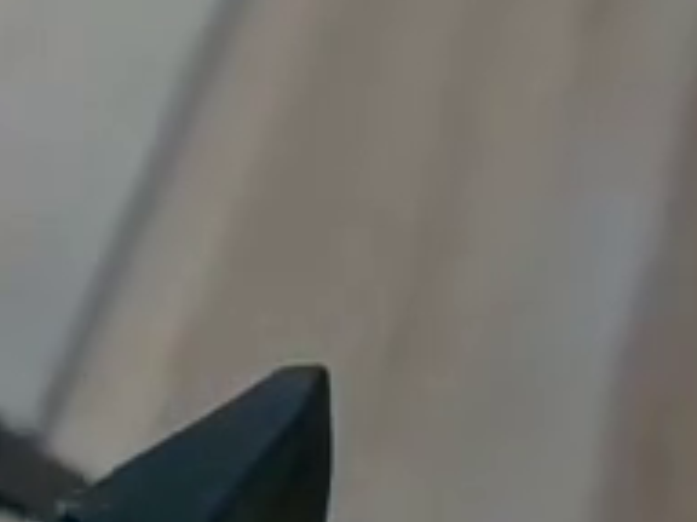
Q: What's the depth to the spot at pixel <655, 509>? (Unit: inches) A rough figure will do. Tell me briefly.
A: About 14 inches from the camera.
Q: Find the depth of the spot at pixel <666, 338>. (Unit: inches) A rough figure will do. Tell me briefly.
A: About 15 inches.
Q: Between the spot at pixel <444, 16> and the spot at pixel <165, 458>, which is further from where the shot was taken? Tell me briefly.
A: The spot at pixel <444, 16> lies farther out.
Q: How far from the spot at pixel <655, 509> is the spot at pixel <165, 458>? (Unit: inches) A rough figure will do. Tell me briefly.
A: Roughly 12 inches in a straight line.
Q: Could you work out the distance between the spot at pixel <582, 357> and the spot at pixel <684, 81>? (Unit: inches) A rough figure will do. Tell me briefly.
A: Approximately 4 inches.
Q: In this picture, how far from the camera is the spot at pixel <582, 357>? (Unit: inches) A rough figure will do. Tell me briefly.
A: The camera is 15 inches from the spot at pixel <582, 357>.
